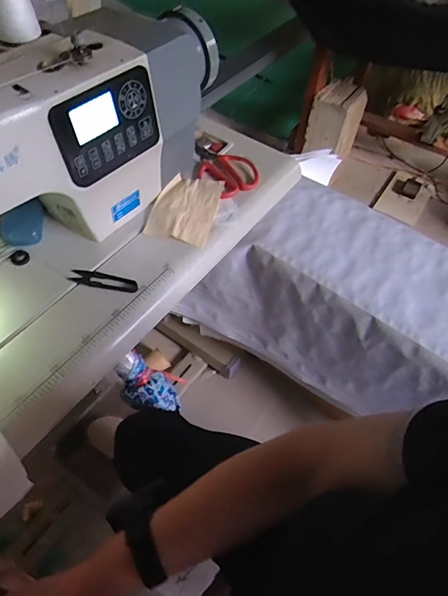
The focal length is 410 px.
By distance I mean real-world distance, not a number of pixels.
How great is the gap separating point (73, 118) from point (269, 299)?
607 mm

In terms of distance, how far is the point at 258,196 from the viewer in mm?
707

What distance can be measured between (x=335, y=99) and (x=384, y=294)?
1055 millimetres

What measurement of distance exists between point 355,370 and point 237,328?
31.6 cm

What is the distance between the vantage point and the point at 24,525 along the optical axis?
103.8cm

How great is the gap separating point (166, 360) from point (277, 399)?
0.363 m

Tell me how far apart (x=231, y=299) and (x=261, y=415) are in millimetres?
416

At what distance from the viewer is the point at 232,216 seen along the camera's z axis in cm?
66.9

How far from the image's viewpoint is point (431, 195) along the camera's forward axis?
68.73 inches

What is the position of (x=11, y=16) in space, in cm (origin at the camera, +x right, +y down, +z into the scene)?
(-38.4, -51.0, 75.0)

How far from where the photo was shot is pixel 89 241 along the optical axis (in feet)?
2.043

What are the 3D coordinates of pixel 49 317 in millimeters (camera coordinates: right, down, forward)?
(-223, 25, 529)

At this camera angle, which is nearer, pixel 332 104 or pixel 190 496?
pixel 190 496

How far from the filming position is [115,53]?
50.1 centimetres

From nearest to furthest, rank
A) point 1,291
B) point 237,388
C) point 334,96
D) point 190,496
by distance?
point 190,496 < point 1,291 < point 237,388 < point 334,96

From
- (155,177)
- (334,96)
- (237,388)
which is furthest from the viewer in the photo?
(334,96)

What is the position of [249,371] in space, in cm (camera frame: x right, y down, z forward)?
(7.9, 22.7, 126.9)

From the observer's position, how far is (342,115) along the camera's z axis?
1548mm

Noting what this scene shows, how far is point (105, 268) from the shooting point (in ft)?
1.932

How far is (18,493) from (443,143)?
1.839 m

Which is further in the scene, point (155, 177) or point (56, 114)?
point (155, 177)

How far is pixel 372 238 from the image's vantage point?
924 millimetres

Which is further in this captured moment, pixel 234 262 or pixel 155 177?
pixel 234 262
